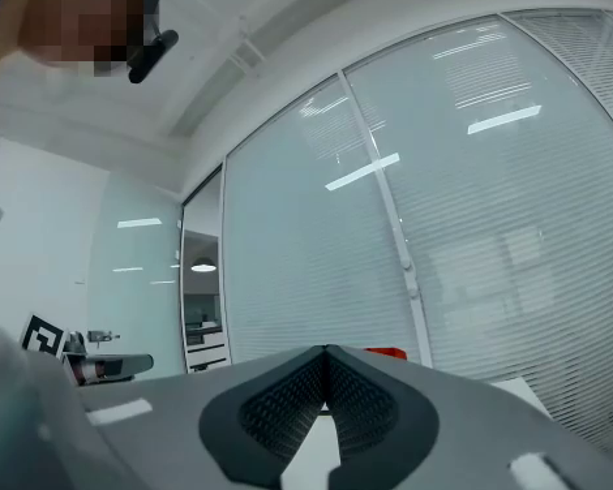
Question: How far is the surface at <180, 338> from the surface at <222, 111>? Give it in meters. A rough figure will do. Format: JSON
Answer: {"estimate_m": 2.4}

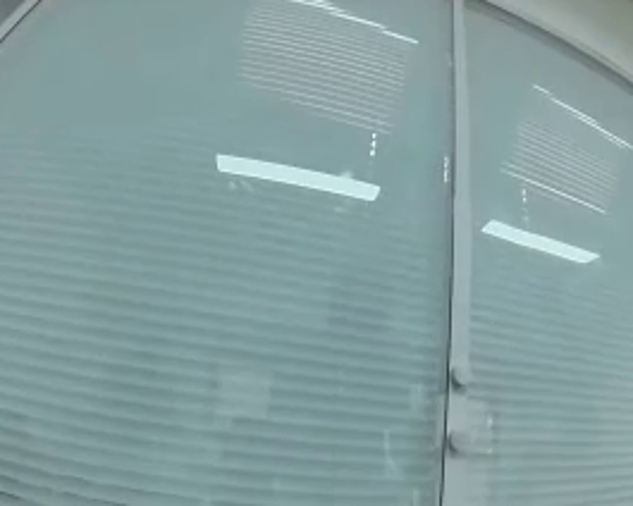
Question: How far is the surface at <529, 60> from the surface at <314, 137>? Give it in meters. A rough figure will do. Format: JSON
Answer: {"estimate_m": 0.8}

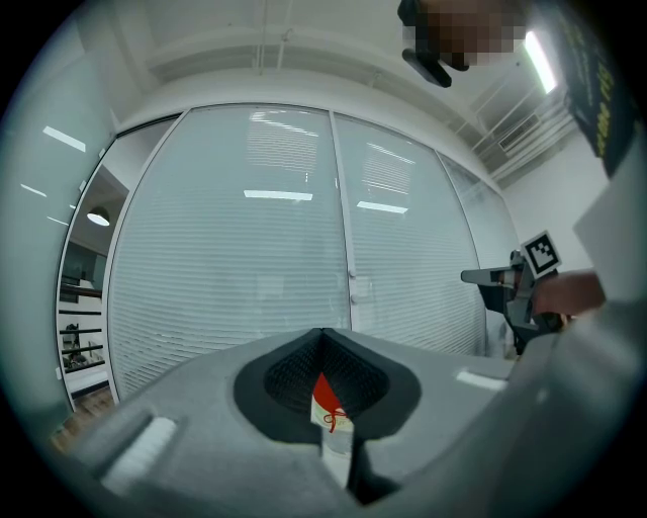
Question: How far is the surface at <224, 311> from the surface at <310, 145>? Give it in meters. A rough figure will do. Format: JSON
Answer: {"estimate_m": 0.9}

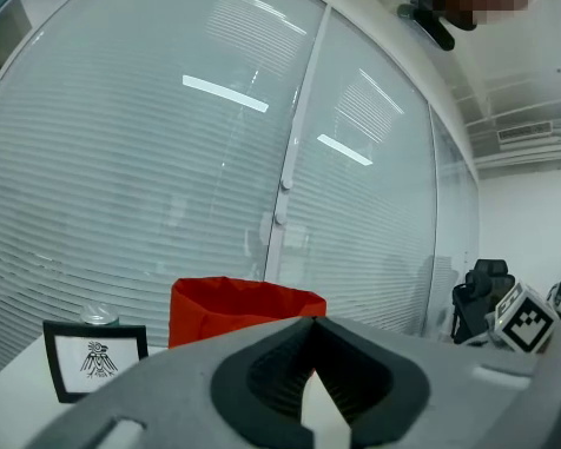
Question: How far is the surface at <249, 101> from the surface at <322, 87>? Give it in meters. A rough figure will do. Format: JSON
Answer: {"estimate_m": 0.3}

